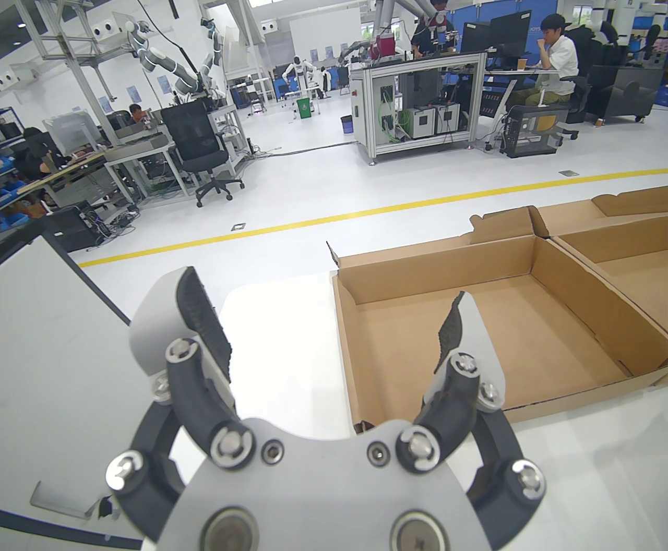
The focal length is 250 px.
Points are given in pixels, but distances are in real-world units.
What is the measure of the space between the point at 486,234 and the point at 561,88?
3.445m

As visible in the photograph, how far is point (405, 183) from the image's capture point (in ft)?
7.823

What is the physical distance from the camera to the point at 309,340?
1.243ft

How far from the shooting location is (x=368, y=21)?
4.347 metres

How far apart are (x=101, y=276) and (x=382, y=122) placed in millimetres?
3213

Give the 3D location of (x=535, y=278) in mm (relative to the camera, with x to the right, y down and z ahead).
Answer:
(329, 0, 378)

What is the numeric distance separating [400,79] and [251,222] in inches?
94.74

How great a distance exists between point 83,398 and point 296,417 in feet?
1.370

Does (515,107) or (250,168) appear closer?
(515,107)

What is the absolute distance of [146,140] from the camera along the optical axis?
113.11 inches

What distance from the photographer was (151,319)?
0.286 feet

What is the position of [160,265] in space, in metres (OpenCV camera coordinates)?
(-1.386, -0.116, 2.059)

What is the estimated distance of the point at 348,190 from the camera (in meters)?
2.480

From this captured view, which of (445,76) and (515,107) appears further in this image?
(445,76)

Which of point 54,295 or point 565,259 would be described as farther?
point 54,295

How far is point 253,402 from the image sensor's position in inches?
12.52

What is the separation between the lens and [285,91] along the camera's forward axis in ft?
19.312
